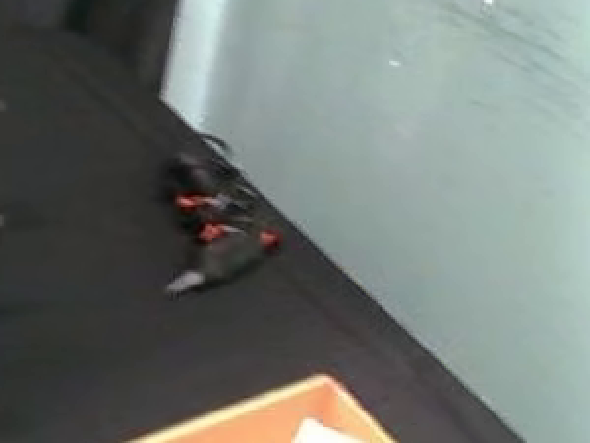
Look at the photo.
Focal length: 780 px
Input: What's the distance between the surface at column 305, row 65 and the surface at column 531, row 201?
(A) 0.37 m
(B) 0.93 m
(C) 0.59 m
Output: A
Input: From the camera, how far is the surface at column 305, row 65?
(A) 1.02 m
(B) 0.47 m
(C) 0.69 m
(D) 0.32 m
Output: A
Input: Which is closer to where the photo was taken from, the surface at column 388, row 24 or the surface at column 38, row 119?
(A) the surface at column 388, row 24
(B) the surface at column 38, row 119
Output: B
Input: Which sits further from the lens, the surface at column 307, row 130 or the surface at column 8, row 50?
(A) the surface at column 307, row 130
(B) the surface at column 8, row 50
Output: A
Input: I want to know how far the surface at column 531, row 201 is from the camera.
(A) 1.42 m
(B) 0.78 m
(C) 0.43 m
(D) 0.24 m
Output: B
